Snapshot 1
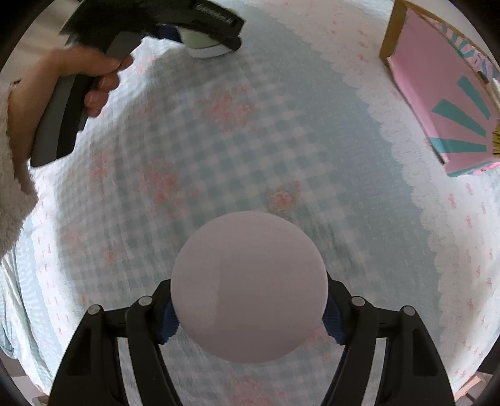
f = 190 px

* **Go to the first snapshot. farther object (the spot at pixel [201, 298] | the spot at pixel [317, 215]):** The spot at pixel [317, 215].
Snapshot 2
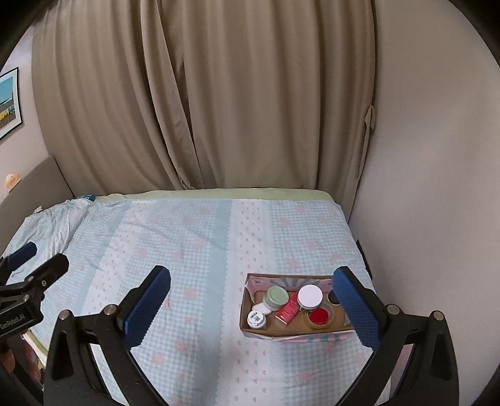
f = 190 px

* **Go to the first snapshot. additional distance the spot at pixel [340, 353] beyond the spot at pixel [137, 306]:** 2.8cm.
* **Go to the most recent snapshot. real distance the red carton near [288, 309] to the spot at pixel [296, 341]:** 9.8cm.
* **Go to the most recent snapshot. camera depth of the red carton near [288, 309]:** 47.2cm.
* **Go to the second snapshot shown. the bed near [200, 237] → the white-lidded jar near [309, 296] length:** 46.9cm.
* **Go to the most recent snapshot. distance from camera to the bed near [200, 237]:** 73.7cm.
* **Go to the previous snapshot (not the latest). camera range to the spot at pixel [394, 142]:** 11.0cm.
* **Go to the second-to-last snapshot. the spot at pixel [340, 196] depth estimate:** 11.4cm.
